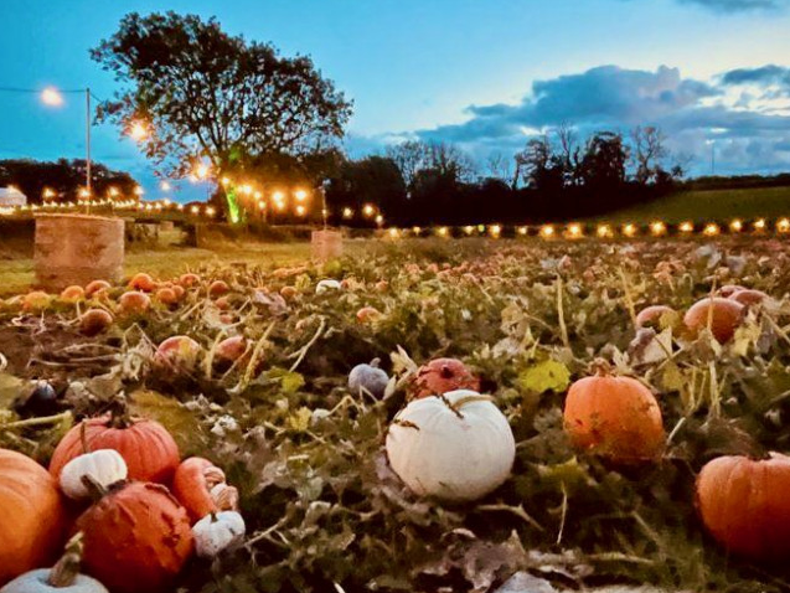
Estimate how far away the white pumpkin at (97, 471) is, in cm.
155.4
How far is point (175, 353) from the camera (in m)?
3.129
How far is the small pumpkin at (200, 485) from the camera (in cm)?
178.2
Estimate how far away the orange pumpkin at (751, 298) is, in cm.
355.1
